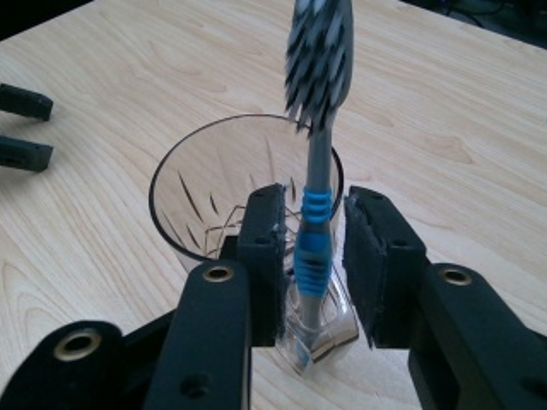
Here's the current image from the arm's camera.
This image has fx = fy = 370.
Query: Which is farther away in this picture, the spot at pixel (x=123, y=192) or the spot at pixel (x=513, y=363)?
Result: the spot at pixel (x=123, y=192)
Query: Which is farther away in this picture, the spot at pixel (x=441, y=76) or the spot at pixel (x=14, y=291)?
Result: the spot at pixel (x=441, y=76)
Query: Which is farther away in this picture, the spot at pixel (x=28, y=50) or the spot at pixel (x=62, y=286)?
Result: the spot at pixel (x=28, y=50)
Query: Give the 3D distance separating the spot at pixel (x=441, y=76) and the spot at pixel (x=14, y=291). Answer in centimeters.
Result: 37.7 cm
